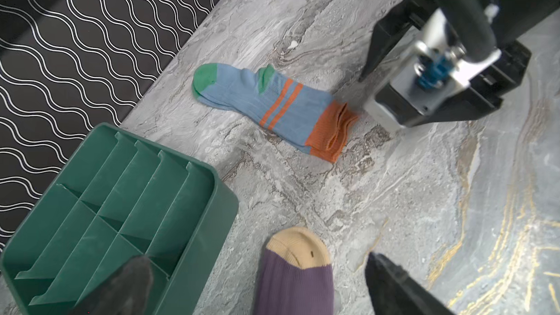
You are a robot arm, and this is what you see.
Question: If the green divided tray @ (146, 205) were slid sideways to the nearer side edge of the photo, which edge would it reach, right or left?
Answer: Left

Question: If I flick the green divided tray @ (146, 205) sideways toward whichever left-or-right border of the image is closest, does it go right or left?
Answer: Left

